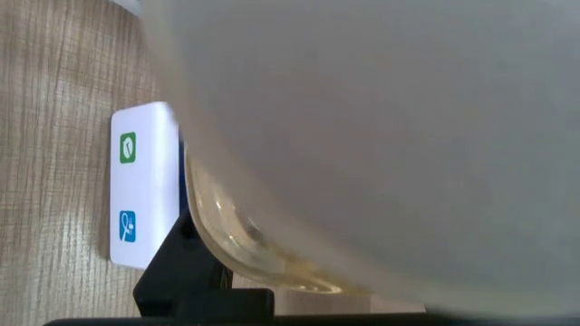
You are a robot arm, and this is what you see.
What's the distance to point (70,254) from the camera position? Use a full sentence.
In camera coordinates, point (70,254) has a depth of 0.169 metres.
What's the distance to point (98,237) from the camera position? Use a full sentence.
In camera coordinates, point (98,237) has a depth of 0.180 metres.
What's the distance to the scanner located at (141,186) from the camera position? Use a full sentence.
In camera coordinates, the scanner located at (141,186) has a depth of 0.166 metres.
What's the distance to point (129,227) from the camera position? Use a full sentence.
In camera coordinates, point (129,227) has a depth of 0.170 metres.
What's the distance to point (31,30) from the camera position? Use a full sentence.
In camera coordinates, point (31,30) has a depth of 0.163 metres.
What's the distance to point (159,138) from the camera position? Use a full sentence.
In camera coordinates, point (159,138) has a depth of 0.164 metres.
